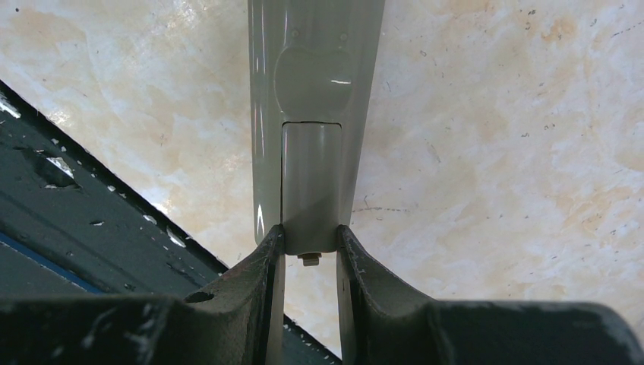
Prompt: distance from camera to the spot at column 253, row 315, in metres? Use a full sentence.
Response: In this image, the depth of the spot at column 253, row 315 is roughly 0.063 metres.

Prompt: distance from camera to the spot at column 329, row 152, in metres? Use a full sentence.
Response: In this image, the depth of the spot at column 329, row 152 is roughly 0.131 metres.

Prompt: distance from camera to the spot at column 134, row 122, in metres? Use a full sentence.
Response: In this image, the depth of the spot at column 134, row 122 is roughly 0.145 metres.

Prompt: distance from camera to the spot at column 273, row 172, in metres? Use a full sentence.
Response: In this image, the depth of the spot at column 273, row 172 is roughly 0.138 metres.

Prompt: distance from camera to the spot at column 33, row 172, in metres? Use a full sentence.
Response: In this image, the depth of the spot at column 33, row 172 is roughly 0.150 metres.

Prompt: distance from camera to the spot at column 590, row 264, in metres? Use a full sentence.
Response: In this image, the depth of the spot at column 590, row 264 is roughly 0.241 metres.

